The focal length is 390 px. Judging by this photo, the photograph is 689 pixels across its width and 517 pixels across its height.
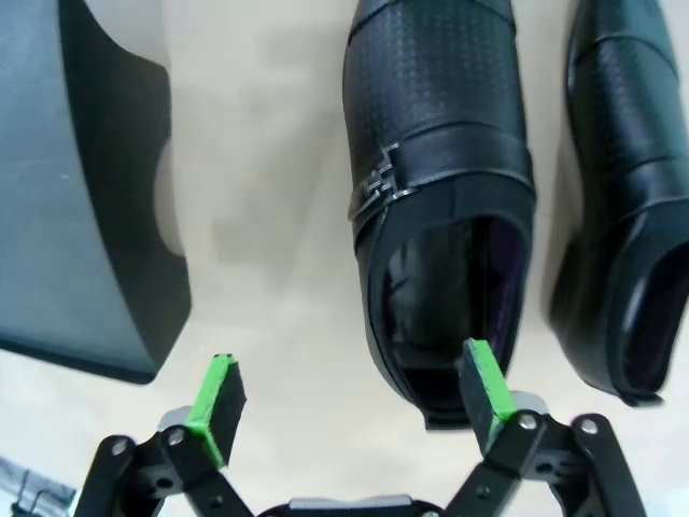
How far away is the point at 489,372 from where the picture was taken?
11.1 cm

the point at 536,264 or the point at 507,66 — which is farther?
the point at 536,264

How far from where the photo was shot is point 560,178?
218 mm

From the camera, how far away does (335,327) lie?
263mm

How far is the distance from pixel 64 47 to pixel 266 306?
7.80 inches

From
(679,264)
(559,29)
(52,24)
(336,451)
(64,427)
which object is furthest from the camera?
(64,427)

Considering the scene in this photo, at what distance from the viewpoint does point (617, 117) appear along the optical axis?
0.158 m

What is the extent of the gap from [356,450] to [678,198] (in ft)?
0.976

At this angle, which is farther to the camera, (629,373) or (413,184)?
(629,373)

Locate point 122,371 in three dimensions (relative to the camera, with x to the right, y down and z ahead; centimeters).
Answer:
(-14.0, 6.4, 21.0)

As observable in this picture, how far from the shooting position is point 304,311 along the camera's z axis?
259 mm

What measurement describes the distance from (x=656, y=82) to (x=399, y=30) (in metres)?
0.143

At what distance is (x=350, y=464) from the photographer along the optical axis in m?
0.318

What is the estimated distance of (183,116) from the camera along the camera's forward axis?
0.211 metres

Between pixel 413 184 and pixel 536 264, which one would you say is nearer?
pixel 413 184

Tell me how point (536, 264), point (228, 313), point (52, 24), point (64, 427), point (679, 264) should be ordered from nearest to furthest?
point (52, 24) < point (679, 264) < point (536, 264) < point (228, 313) < point (64, 427)

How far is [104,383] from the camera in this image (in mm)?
297

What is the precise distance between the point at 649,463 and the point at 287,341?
0.461 meters

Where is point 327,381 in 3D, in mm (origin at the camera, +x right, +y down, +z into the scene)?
(-14, 84, 281)

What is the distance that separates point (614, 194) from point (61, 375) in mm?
458

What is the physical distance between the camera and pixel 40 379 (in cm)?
30.6

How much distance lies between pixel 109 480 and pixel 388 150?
0.148 meters

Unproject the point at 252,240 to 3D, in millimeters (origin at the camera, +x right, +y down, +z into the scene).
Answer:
(-59, -17, 241)
